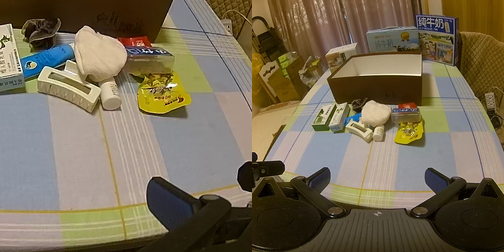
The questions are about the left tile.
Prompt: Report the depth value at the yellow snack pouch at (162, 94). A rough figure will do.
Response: 468 millimetres

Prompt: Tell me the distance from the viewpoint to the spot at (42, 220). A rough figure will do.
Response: 313 millimetres

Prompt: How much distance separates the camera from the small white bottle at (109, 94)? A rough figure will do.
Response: 416 millimetres

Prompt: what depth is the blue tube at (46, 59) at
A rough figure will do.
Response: 438 millimetres

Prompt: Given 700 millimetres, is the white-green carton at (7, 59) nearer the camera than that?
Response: yes

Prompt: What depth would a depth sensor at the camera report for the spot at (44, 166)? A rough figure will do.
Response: 350 millimetres

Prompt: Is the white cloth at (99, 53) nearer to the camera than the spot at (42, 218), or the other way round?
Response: the spot at (42, 218)

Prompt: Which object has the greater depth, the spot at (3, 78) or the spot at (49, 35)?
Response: the spot at (49, 35)

